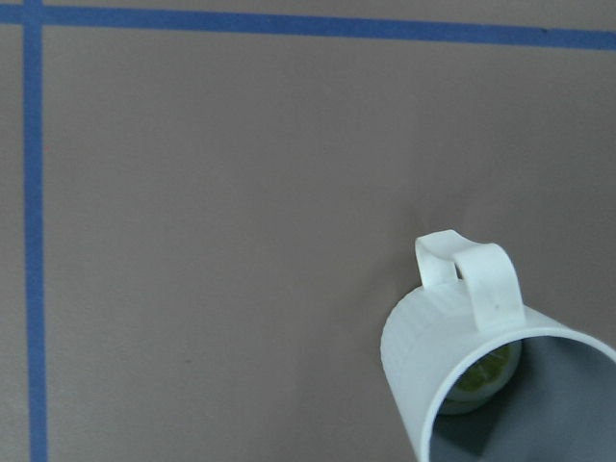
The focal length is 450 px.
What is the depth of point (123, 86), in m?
0.233
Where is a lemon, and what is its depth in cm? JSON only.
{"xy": [488, 374], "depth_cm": 23.2}
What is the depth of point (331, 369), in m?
0.251
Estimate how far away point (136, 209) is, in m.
0.239
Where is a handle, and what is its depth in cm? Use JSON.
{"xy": [486, 269], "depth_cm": 16.3}
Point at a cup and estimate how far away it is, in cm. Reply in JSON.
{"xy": [552, 413], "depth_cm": 20.6}
